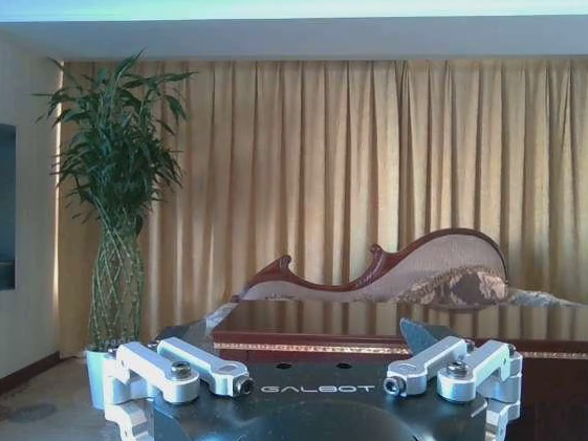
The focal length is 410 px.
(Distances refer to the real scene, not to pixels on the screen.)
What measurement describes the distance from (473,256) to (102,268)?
7.325ft

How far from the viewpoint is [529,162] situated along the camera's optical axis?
124.66 inches

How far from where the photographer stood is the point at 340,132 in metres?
3.167

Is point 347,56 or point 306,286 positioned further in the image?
point 347,56

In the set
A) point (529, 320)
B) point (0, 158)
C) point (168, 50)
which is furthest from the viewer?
point (168, 50)

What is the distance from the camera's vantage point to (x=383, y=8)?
240.2 cm

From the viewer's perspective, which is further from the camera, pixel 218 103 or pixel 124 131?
pixel 218 103

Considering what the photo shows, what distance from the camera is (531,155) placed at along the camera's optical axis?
10.380 feet

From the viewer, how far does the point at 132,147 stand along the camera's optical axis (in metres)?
2.431

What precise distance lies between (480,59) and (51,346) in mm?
3939

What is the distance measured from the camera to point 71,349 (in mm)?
3148

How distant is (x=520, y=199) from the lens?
3.148 metres

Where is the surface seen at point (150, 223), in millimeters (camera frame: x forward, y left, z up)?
(3173, 1115, -25)

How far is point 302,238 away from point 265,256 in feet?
1.022

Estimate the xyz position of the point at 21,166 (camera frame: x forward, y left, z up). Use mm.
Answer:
(2760, 1859, 372)

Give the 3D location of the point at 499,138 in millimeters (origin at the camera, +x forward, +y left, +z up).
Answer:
(3169, -1555, 619)

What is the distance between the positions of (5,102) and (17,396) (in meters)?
1.882

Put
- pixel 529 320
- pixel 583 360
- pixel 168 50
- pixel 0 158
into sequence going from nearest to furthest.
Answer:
1. pixel 583 360
2. pixel 529 320
3. pixel 0 158
4. pixel 168 50

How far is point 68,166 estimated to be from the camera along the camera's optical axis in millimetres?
2412

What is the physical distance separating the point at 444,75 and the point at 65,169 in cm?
275.5

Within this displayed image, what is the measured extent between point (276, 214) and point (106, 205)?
1.220 metres

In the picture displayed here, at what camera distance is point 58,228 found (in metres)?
3.145

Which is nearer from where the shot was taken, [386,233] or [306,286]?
[306,286]
